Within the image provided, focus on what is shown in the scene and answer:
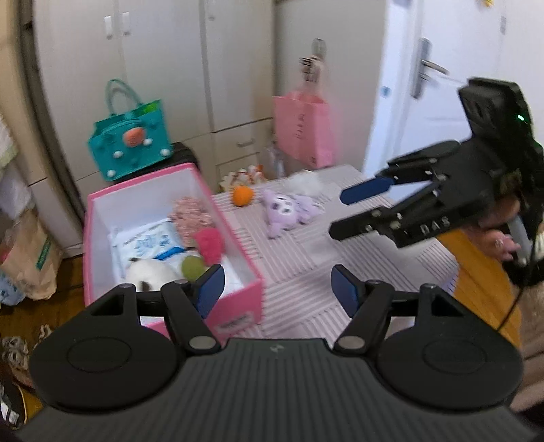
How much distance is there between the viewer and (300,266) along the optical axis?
16.29 inches

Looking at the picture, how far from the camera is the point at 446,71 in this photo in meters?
0.636

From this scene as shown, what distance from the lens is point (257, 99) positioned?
3.911 feet

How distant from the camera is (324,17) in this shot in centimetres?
73.2

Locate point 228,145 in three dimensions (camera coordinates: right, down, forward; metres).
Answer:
(-0.239, -0.331, 1.261)

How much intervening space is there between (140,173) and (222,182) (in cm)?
54.4

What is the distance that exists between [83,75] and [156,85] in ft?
1.088

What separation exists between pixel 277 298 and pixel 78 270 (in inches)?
52.82

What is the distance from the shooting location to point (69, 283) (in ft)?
3.323

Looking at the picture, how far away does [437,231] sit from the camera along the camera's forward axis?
14.3cm

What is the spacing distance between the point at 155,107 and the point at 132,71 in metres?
0.195

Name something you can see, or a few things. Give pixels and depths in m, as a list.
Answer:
- blue-and-white packet (149, 241): 0.411 m
- purple plush (289, 211): 0.464 m
- pink pompom (209, 241): 0.383 m
- striped table (306, 265): 0.414 m
- pink box (235, 306): 0.263 m
- green ball (191, 265): 0.361 m

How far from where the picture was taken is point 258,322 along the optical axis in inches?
12.86

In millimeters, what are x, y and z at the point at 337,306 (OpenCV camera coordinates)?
(94, 144, 355)

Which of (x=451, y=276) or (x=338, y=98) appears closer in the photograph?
(x=451, y=276)

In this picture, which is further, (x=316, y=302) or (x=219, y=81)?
(x=219, y=81)

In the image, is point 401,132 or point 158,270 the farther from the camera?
point 401,132

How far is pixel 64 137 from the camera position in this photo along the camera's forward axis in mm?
745
